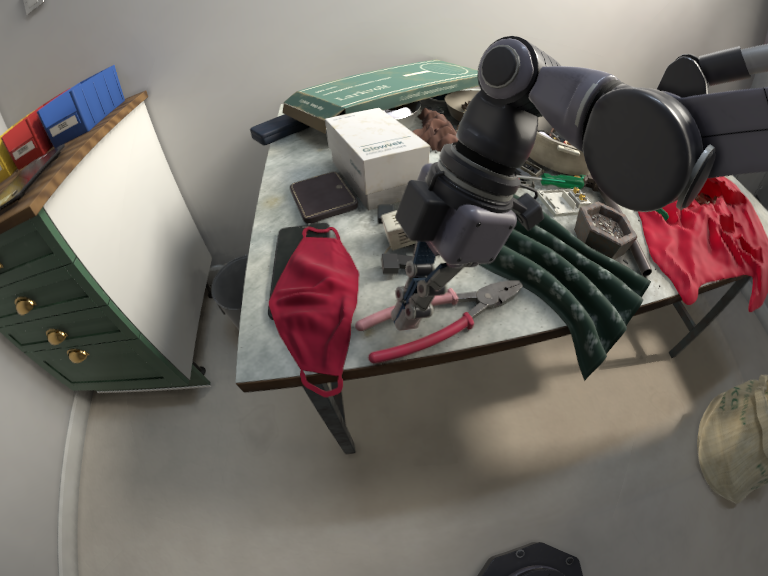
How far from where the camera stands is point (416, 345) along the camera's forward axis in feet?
1.119

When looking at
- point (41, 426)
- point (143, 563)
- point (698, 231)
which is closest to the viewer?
point (698, 231)

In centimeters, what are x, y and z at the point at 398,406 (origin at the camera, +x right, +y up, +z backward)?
(4.7, -38.3, -104.8)

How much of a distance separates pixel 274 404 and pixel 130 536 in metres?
0.762

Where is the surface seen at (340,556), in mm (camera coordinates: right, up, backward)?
(-123, -760, -743)

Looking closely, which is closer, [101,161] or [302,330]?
[302,330]

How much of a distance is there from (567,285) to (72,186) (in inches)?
36.57

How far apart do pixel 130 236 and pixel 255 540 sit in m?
0.935

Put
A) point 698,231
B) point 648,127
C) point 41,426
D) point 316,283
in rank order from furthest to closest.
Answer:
point 41,426
point 698,231
point 316,283
point 648,127

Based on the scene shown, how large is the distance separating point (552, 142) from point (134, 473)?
1554mm

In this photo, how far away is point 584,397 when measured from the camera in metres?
1.019

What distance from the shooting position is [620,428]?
0.925 metres

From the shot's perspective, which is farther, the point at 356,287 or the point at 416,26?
the point at 416,26

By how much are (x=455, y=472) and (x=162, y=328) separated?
0.968m

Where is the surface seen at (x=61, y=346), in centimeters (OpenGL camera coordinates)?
(-96.6, -17.5, -67.6)

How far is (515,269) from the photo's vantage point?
40.0 centimetres

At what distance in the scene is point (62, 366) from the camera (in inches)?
30.09

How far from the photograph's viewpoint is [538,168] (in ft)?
1.837

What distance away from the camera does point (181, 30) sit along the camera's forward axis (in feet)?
2.075

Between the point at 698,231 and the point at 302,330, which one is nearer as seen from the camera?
the point at 302,330

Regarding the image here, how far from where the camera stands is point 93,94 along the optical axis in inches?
21.22

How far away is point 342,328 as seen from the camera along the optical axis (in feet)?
1.164

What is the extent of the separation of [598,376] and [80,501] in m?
2.054
